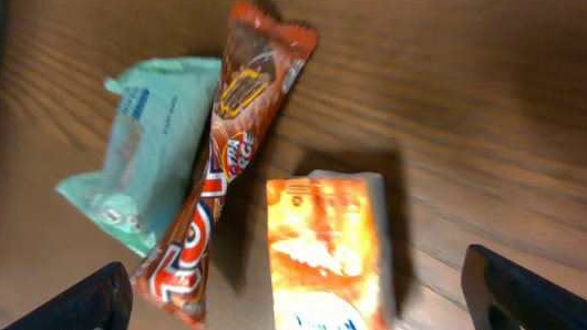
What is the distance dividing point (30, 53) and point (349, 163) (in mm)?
319

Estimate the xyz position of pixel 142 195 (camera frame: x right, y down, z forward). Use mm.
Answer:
(-82, 16, 193)

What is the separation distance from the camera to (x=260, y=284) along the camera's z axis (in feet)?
0.669

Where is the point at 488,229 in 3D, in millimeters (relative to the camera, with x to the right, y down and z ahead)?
(81, 27, 151)

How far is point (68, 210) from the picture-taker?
29.2 centimetres

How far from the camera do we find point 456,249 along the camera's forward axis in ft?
0.514

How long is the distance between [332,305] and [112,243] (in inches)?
7.50

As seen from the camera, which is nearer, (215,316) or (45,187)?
(215,316)

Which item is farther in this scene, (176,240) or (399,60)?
(176,240)

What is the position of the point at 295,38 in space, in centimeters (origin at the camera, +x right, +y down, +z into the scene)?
(0.1, -6.7, 18.7)

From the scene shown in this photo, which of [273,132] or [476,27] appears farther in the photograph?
[273,132]

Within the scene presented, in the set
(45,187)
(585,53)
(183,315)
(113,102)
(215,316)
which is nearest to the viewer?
(585,53)

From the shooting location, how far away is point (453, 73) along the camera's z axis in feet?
0.510

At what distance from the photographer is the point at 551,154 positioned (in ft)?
0.460

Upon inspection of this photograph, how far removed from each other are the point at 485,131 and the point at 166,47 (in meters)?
0.197

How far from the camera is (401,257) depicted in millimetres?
168

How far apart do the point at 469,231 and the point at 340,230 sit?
5.5 cm

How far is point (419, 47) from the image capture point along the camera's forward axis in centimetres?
16.2

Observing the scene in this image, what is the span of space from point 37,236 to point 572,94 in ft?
1.283

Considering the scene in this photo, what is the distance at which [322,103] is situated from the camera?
18.4 centimetres

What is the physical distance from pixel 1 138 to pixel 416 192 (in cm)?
39.1

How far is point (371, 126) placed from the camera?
0.567 feet

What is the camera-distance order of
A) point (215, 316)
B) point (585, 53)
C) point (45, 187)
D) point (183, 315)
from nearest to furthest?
point (585, 53), point (183, 315), point (215, 316), point (45, 187)
